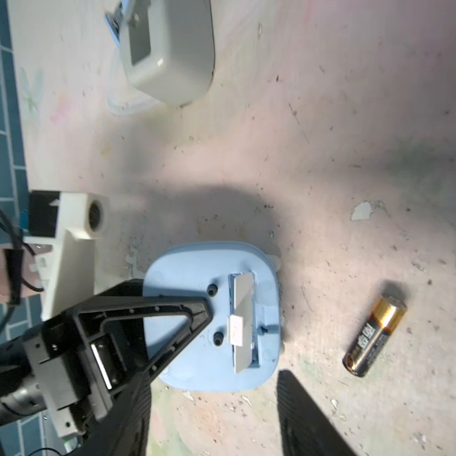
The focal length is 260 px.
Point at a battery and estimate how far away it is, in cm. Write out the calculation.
Location: (389, 309)
Edge pixels: (351, 372), (396, 298)
Span in pixels = √((396 - 351)² + (372 - 298)²) = 87 px
Actual span ≈ 5.0 cm
Distance = focal length · actual span / span in pixels = 260 · 5.0 / 87 = 14.9 cm
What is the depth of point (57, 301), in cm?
18.3
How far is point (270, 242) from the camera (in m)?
0.19
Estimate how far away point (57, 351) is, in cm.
15.2
